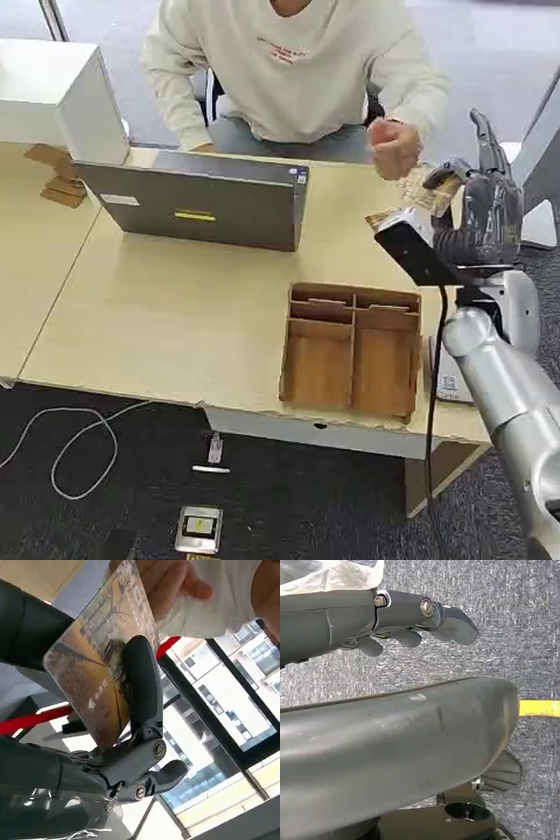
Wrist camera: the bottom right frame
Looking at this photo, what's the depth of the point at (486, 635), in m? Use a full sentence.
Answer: As far as I can tell, the point at (486, 635) is 0.640 m from the camera.
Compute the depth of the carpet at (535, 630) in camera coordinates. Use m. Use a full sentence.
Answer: From where the picture was taken, the carpet at (535, 630) is about 0.590 m away.
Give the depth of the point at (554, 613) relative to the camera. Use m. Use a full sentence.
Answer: The point at (554, 613) has a depth from the camera of 0.577 m.
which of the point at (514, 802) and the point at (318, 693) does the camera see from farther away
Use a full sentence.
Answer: Of the point at (514, 802) and the point at (318, 693), the camera is farther from the point at (318, 693).
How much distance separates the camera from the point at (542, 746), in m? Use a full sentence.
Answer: From the lens, the point at (542, 746) is about 0.569 m away.
